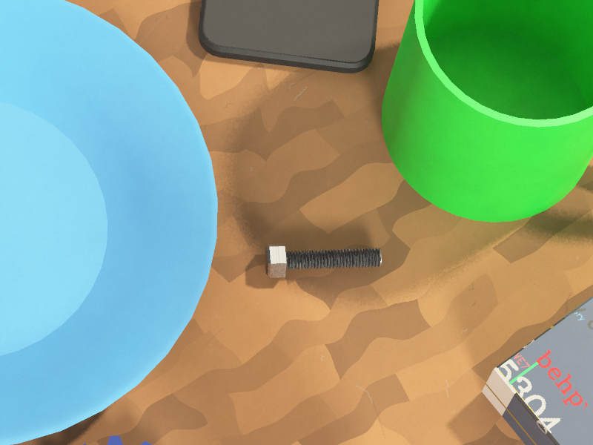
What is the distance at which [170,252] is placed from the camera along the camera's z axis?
100.4cm

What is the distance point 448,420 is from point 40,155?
0.637 feet

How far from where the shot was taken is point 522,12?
3.457 ft

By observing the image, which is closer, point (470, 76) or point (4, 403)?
point (4, 403)

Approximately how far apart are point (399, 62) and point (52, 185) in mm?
146

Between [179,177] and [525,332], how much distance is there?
15.2cm

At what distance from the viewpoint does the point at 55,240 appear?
1.01m

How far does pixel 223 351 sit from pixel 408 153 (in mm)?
109

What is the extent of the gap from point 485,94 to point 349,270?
0.10m

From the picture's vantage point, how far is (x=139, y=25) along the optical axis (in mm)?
1059

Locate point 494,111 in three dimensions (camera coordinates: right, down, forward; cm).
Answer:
(7.4, -4.1, 95.6)

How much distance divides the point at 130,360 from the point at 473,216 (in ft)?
0.51

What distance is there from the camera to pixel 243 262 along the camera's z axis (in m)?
1.02

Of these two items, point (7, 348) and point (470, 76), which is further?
point (470, 76)

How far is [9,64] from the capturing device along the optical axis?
3.395 ft

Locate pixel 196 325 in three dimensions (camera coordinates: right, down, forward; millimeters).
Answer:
(-39, 40, 1011)

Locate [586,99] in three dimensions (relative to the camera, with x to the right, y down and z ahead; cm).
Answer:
(12.0, -5.1, 105.9)

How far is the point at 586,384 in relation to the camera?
98.8 centimetres

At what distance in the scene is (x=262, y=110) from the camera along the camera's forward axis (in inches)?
41.33

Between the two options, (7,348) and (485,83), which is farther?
(485,83)

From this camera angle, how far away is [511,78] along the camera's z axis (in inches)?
41.84
